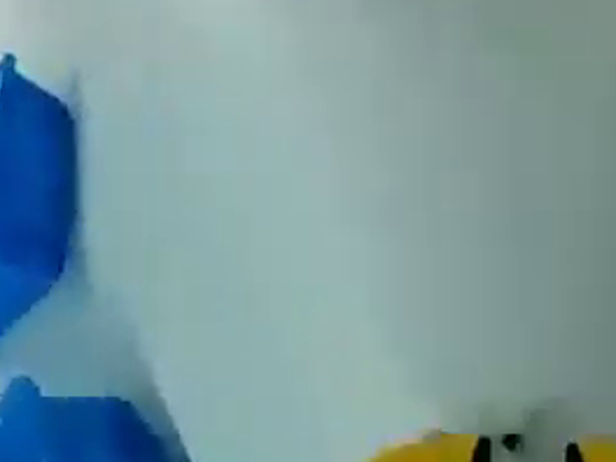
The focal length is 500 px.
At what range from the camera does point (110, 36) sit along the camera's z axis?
0.26 m

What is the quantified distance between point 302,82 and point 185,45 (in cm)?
8.0

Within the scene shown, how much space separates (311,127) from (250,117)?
29 millimetres

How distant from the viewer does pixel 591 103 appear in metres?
0.12

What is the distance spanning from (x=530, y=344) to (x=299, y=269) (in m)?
0.08

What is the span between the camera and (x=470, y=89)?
14.3 cm

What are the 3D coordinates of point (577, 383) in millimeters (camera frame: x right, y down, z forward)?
(68, 42, 111)

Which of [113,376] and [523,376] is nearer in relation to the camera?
[523,376]

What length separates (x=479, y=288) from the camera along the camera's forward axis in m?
0.13

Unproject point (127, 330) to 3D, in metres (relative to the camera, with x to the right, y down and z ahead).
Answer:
(-0.081, 0.040, 0.199)

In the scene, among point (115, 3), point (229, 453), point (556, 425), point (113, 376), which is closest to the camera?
point (556, 425)

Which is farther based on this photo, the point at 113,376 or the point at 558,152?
the point at 113,376

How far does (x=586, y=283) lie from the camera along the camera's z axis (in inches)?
4.51

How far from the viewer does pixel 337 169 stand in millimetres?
160

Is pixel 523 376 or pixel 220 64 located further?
pixel 220 64

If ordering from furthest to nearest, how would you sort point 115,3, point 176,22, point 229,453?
1. point 115,3
2. point 176,22
3. point 229,453

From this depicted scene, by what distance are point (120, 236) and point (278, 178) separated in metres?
0.09

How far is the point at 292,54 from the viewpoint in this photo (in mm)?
183

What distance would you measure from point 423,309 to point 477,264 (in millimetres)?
20

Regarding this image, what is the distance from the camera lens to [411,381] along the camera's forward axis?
13.5 cm

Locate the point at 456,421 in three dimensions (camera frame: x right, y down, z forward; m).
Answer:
(0.038, 0.053, 0.126)

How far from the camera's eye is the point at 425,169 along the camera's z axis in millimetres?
145

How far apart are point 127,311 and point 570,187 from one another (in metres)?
0.18
